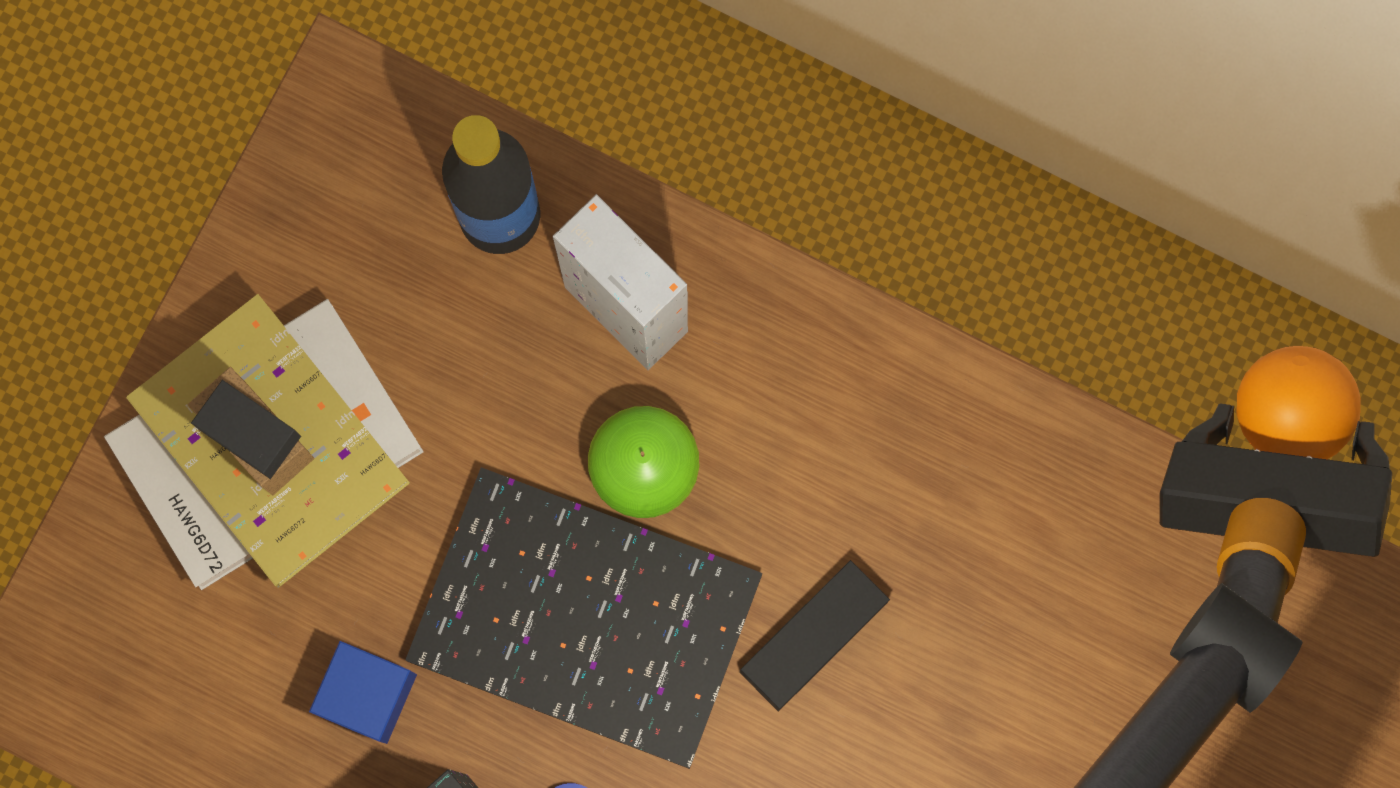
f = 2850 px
- What's the camera depth reading for the book located at (584, 617)?
- 2.02 metres from the camera.
- What distance is pixel (236, 489) from the camera at?
- Roughly 2.01 metres.
- From the camera, how far is pixel (600, 578)?
- I'd say 2.02 metres.
- Please tell me the depth of the bottle located at (490, 187) as seen from the camera.
- I'd estimate 1.92 metres.
- Please tell me the depth of the box located at (622, 282) as seen from the camera.
- Around 1.89 metres.
